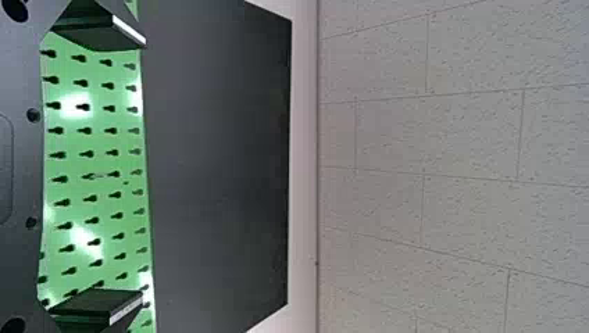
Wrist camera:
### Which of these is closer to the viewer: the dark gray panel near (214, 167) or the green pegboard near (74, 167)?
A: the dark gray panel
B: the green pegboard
B

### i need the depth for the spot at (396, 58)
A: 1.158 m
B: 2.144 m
A

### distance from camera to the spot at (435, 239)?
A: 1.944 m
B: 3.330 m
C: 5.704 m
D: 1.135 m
D

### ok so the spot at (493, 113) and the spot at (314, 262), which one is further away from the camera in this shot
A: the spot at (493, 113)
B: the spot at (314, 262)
B

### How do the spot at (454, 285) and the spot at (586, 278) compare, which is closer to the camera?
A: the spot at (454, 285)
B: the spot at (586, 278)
B

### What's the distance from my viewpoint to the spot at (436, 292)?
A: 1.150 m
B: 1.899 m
A

